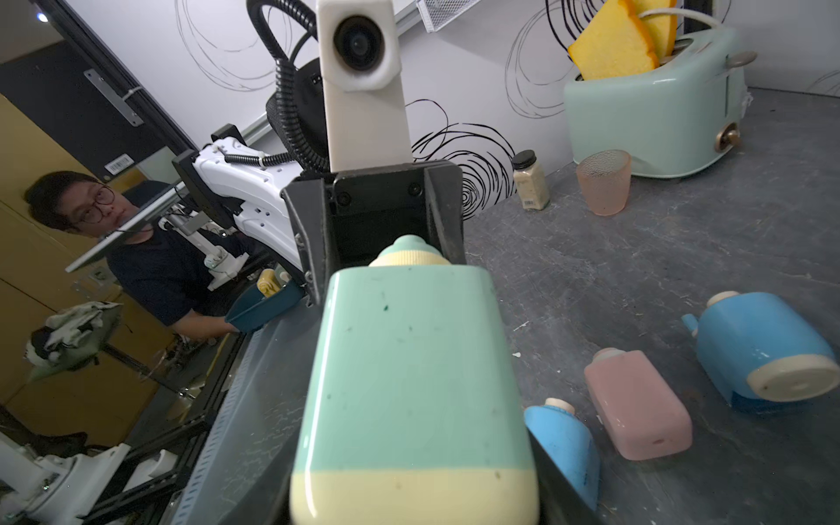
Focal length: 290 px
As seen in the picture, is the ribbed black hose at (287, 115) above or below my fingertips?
above
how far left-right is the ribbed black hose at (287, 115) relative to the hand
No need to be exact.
left 9cm
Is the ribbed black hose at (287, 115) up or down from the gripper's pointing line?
up
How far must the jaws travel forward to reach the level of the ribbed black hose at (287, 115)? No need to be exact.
17cm
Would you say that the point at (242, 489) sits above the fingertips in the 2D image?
no
